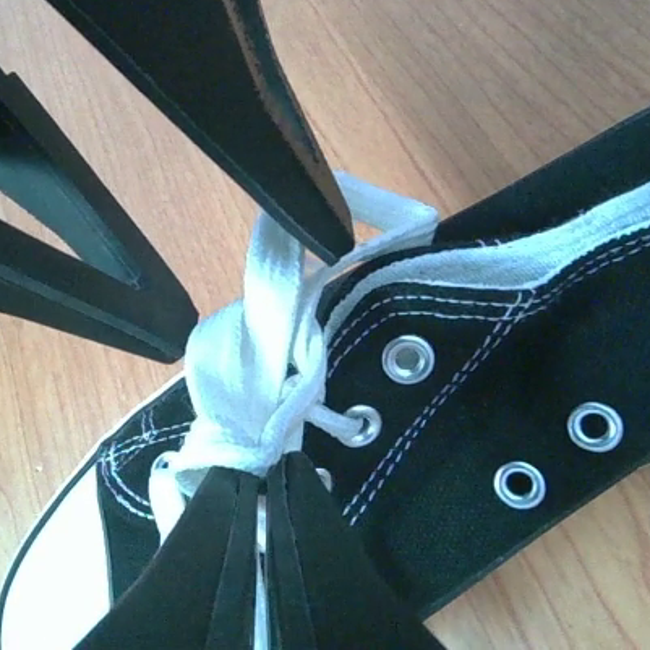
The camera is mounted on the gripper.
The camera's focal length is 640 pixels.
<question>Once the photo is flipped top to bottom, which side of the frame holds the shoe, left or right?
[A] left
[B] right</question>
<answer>[B] right</answer>
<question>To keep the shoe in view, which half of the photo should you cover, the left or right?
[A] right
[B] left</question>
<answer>[B] left</answer>
